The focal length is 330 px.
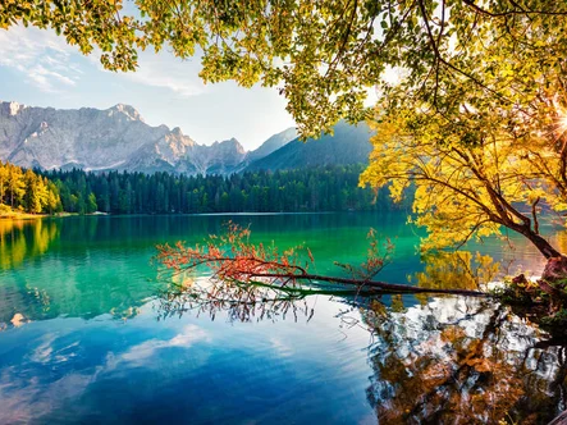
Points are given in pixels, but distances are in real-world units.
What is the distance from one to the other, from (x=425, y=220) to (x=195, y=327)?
13.6m

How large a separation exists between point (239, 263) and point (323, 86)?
30.6 ft

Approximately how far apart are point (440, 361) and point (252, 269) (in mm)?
8485

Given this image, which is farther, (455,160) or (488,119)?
(455,160)

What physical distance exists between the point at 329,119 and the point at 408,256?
22.8m

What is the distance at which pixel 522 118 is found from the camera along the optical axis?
10679mm

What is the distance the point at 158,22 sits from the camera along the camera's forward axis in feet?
22.5

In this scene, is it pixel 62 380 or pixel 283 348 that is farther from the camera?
pixel 283 348

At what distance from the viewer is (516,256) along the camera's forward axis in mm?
28193

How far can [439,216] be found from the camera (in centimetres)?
1848

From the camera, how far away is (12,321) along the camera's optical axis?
524 inches

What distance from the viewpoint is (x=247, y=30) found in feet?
24.7

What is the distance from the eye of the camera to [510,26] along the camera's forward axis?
7.07 m

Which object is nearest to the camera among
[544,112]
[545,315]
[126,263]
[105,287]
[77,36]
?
[77,36]

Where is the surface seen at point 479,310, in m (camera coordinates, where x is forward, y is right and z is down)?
(13.47, 8.05, 4.04)

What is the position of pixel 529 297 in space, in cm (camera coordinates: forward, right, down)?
(1407, 1054, 367)

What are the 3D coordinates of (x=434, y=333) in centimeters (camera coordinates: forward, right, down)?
(1116, 515, 414)

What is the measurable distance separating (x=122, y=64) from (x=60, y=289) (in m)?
16.5

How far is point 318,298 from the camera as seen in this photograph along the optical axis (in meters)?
16.1

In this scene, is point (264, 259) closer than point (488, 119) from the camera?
No

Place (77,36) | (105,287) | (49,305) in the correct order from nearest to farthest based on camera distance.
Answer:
1. (77,36)
2. (49,305)
3. (105,287)

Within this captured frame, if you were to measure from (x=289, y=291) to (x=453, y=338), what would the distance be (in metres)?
7.31

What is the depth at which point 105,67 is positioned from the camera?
7348 mm
